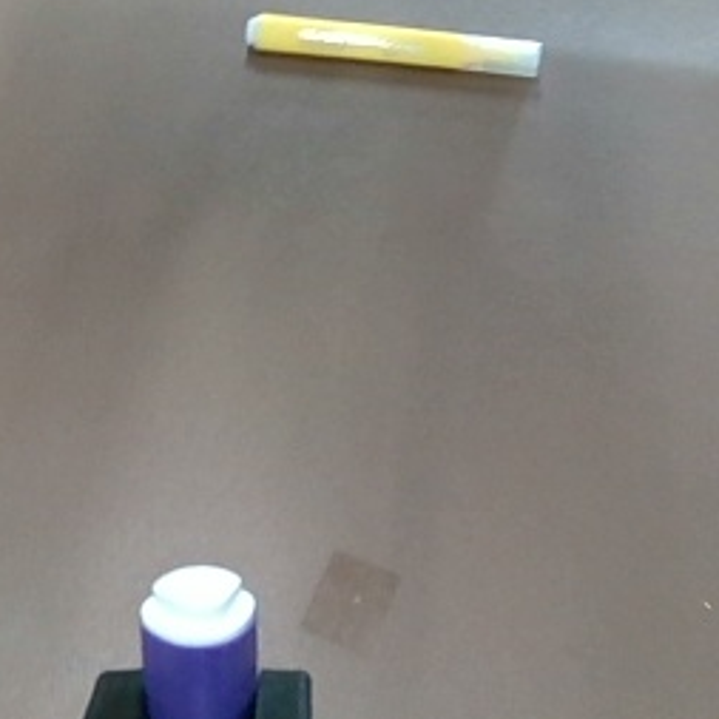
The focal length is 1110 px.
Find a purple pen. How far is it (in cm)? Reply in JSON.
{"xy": [197, 618], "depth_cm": 14.0}
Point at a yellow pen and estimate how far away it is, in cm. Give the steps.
Position in the image: (279, 35)
Edge pixels: (247, 31), (539, 59)
Size in the image = sqrt((539 - 247)^2 + (59 - 31)^2) = 293 px
Actual size: about 13.3 cm
Distance = focal length * actual size / size in the image = 1110 * 13.3 / 293 = 50.4 cm
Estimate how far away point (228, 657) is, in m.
0.14
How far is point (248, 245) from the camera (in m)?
0.44
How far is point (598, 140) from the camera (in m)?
0.48
